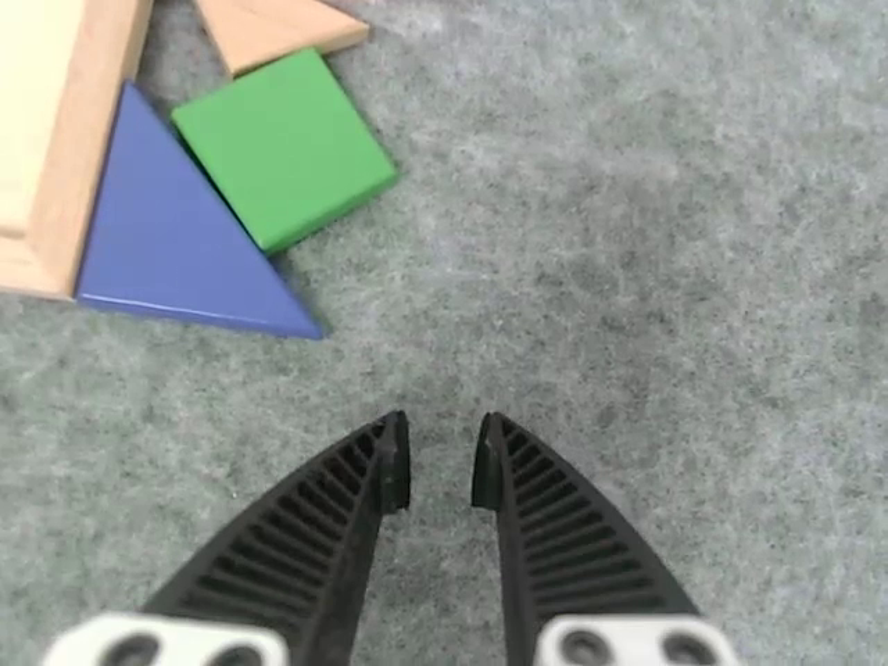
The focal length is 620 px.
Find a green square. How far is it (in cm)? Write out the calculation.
Location: (286, 147)
Opposite edges: (243, 75), (331, 221)
Size in the image = √((331 - 243)² + (221 - 75)²) = 170 px
Actual size ≈ 3.7 cm
Depth = focal length × actual size / size in the image = 620 × 3.7 / 170 = 13.5 cm
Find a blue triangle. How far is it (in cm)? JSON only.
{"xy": [175, 235], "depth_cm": 12.8}
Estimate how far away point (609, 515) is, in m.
0.095
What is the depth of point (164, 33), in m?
0.144
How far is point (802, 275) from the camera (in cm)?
17.6
